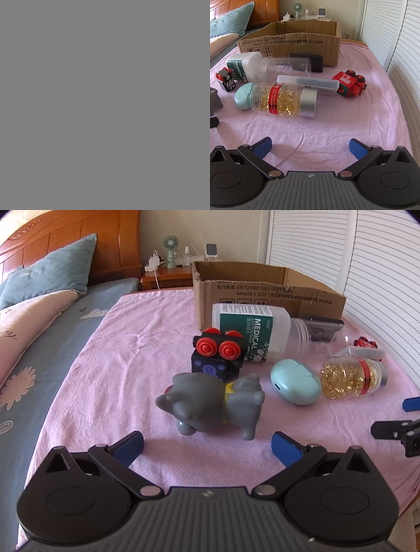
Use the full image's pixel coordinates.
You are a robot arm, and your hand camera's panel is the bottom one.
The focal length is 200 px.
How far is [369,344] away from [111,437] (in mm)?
377

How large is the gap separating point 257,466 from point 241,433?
29 mm

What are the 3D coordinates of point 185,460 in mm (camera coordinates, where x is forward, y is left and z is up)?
(141, 16, -56)

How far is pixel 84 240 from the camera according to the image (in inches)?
27.76

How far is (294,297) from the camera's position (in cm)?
24.6

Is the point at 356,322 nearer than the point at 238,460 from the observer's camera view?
No

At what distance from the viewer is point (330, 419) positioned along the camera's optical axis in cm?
16.6

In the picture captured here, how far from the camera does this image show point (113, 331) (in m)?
0.291

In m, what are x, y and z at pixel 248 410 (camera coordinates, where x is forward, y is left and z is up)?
(0.131, -0.028, -0.016)

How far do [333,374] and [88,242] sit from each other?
4.115ft

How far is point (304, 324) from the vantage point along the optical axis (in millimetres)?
204

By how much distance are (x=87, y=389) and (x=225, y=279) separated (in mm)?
409

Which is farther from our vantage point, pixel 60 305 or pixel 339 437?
pixel 60 305

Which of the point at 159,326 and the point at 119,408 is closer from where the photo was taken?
the point at 119,408

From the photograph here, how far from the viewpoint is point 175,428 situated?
162 millimetres

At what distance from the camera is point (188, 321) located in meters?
0.308

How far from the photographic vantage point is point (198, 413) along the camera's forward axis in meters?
0.129
